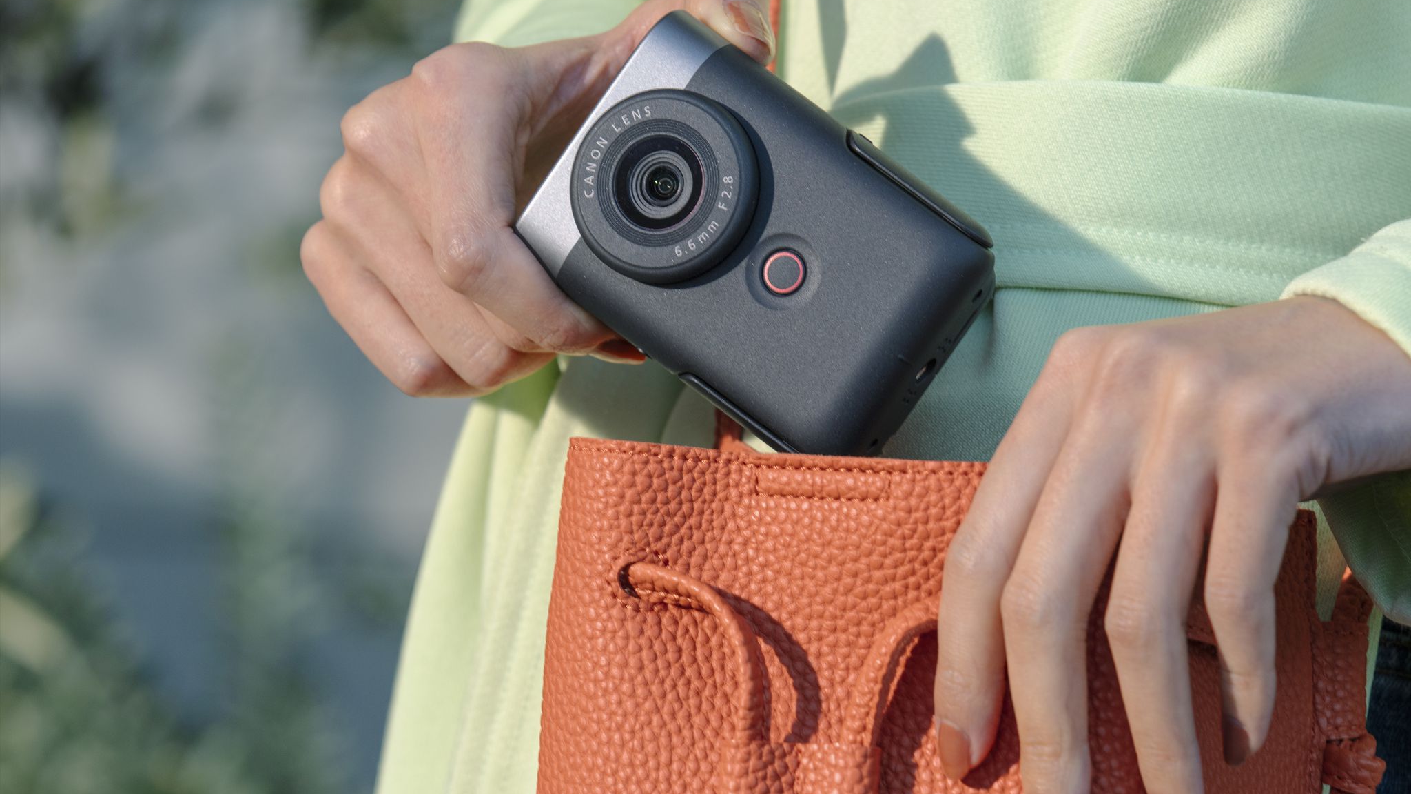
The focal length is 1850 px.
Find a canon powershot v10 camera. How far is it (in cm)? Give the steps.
Location: (758, 247)
Edge pixels: (589, 120), (933, 375)
Size in pixels = √((933 - 589)² + (375 - 120)²) = 428 px
Real size ≈ 8.7 cm
Depth = focal length · real size / size in pixels = 1850 · 8.7 / 428 = 37.6 cm
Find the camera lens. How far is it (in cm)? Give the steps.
Location: (663, 185)
Edge pixels: (619, 271), (709, 99)
Size in pixels = √((709 - 619)² + (271 - 99)²) = 194 px
Real size ≈ 4.0 cm
Depth = focal length · real size / size in pixels = 1850 · 4.0 / 194 = 38.1 cm
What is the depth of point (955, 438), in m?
0.40
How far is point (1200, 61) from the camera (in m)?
0.40
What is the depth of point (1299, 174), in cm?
39.3
